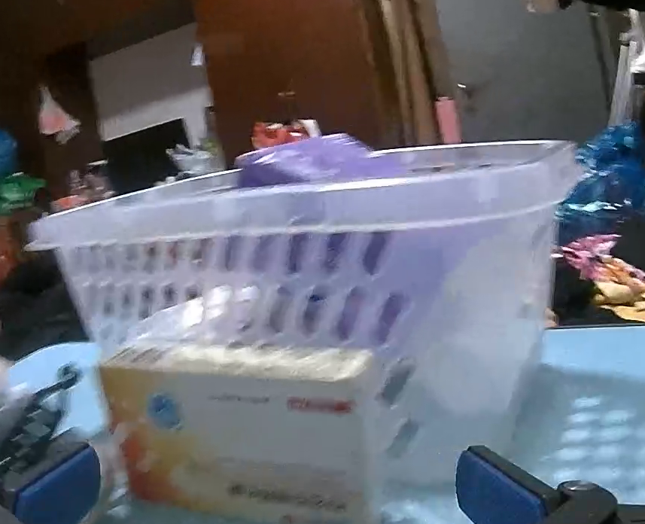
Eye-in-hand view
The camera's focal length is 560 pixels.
[INFO] viewer distance to the wardrobe near x=257, y=39: 252 cm
[INFO] camera depth of pixel x=307, y=158: 30 cm
[INFO] closer: the yellow-white box near x=248, y=422 or the purple tissue pack near x=309, y=161: the yellow-white box
[INFO] closest between pixel x=509, y=403 and pixel x=614, y=178: pixel x=509, y=403
[INFO] proximity winner pixel x=238, y=199 vs pixel x=57, y=196: pixel x=238, y=199
